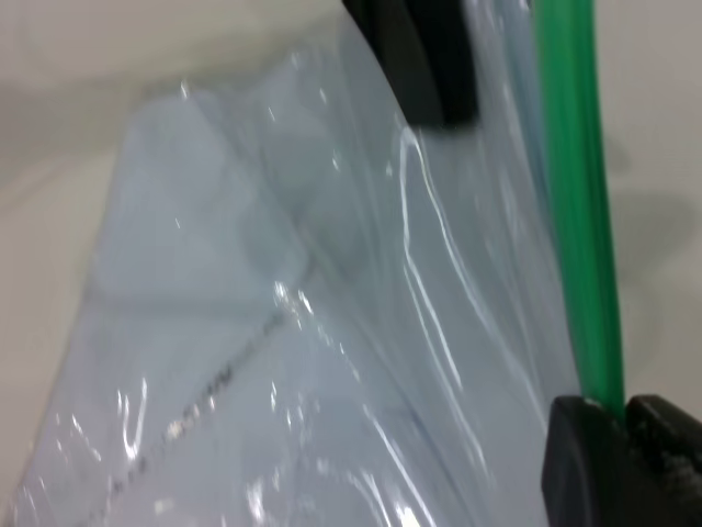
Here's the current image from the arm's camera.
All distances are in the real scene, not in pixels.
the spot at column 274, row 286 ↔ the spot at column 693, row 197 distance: 15.3 cm
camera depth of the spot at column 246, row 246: 27.1 cm
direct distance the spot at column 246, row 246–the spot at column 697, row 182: 16.8 cm
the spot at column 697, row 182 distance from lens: 23.5 cm
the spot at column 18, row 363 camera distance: 26.2 cm
